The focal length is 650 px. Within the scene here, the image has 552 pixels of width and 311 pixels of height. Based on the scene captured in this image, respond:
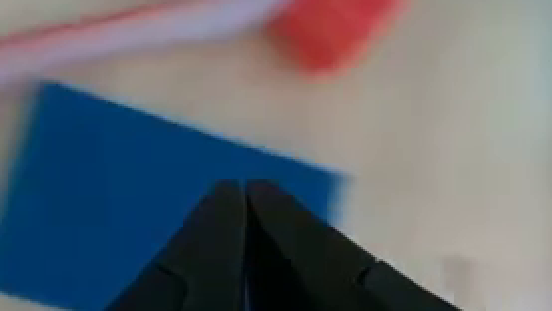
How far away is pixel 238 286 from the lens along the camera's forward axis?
0.071 m

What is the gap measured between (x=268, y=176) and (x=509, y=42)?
0.402 ft

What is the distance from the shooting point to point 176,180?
0.211 metres

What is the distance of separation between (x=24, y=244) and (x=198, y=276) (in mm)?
137

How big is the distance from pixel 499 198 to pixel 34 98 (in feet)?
0.578

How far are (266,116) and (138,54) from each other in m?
0.049

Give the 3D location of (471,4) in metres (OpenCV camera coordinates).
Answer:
(0.079, -0.062, 0.271)

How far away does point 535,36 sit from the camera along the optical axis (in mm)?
280

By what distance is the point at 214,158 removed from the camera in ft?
0.714

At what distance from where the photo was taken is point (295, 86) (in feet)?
0.770

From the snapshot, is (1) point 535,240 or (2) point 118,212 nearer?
(2) point 118,212

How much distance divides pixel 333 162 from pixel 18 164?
0.108m

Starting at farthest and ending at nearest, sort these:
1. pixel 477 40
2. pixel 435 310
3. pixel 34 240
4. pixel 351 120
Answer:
pixel 477 40
pixel 351 120
pixel 34 240
pixel 435 310

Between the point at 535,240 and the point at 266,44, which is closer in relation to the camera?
the point at 266,44

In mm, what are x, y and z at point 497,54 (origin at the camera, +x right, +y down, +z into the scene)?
(88, -41, 271)

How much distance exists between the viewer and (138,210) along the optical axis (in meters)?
0.205

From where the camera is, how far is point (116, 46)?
0.691ft

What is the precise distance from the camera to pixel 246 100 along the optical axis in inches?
8.92

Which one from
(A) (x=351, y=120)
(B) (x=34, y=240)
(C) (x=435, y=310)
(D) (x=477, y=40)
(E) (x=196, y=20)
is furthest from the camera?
(D) (x=477, y=40)

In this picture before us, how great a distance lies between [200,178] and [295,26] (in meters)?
0.060

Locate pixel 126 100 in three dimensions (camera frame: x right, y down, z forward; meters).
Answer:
(-0.050, -0.018, 0.210)

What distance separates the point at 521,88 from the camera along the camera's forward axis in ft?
0.897

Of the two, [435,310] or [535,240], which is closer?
[435,310]
